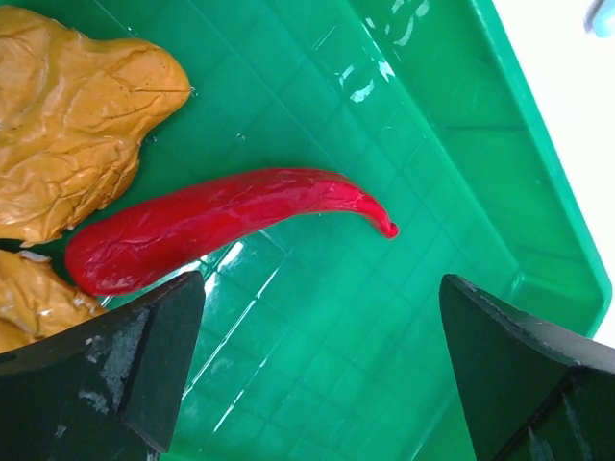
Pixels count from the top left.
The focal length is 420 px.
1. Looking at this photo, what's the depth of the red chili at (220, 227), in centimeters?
15.7 cm, roughly.
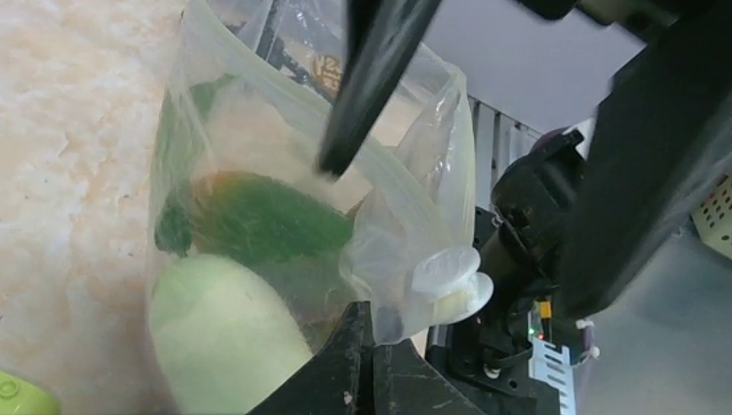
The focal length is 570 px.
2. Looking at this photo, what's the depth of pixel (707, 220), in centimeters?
71.8 cm, roughly.
